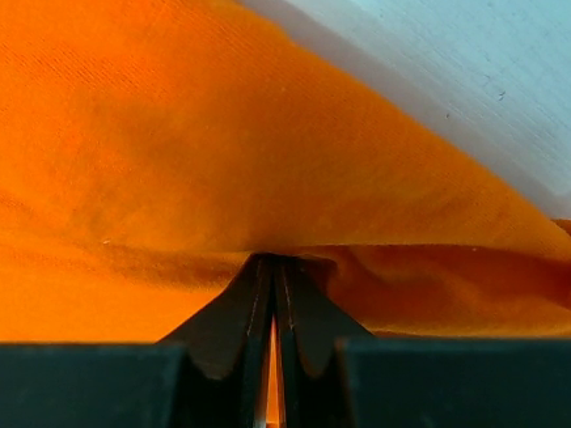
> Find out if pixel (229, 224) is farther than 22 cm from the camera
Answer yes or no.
No
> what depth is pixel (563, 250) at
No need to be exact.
It's about 12 cm away.
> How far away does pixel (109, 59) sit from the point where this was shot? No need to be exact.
Its depth is about 9 cm.
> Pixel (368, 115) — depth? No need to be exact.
Around 10 cm.
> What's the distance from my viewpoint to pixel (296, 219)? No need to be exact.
The camera is 11 cm from pixel (296, 219).
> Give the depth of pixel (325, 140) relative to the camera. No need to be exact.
10 cm.
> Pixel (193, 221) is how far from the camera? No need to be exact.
That's 11 cm.
